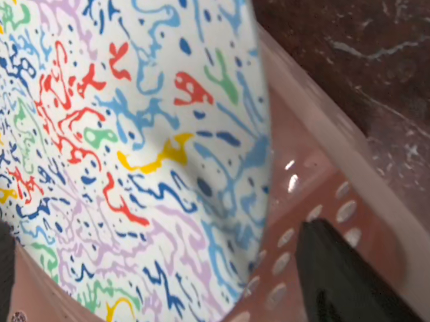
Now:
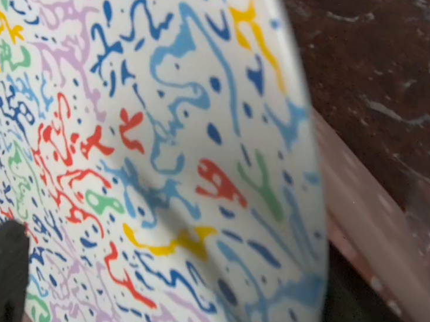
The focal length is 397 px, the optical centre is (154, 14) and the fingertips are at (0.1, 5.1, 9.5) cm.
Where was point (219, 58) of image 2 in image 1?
out of view
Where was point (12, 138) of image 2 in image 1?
[16, 96]
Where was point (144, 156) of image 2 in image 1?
[131, 82]
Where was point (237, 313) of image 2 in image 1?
[213, 202]
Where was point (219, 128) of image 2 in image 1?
[188, 40]
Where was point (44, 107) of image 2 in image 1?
[44, 58]
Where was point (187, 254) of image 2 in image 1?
[171, 163]
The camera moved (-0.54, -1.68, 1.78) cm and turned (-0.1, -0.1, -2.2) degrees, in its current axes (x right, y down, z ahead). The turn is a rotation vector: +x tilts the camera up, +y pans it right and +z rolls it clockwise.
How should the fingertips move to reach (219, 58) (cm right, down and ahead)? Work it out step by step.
Match in image 1: out of view, so can't triangulate
Depth by eye: about 7.7 cm
Right of the camera = (x - centre x) * depth / focal length = (219 - 154) * 7.7 / 397 = 1.3 cm
Down from the camera = (y - centre y) * depth / focal length = (58 - 14) * 7.7 / 397 = 0.9 cm
Offset = (right, down, depth) - fingertips = (1.3, 0.9, 7.7) - (0.1, 5.1, 9.5) = (1.2, -4.2, -1.8) cm
Between the fingers? no
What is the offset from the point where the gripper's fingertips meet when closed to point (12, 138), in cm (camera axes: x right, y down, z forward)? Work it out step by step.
Match in image 1: (16, 96)
Lens distortion: small
Without the rotation = (16, 96) rotated by (0.1, 0.1, 2.2) degrees = (14, 90)
Disparity in y = 90 - 138 = -48 px
Pixels from centre = 90 - 14 = 76 px
Depth = (focal length * move down - pixels from centre * move ahead) / disparity = (397 * (-1.68) - 76 * 1.78) / (-48) = (-666.96 - 135.28) / (-48) = -802.24 / (-48) = 16.7 cm
Right of the camera: about -6.0 cm
Down from the camera: about 4.9 cm
Offset = (right, down, depth) - fingertips = (-6.0, 4.9, 16.7) - (0.1, 5.1, 9.5) = (-6.1, -0.2, 7.2) cm
Between the fingers? no
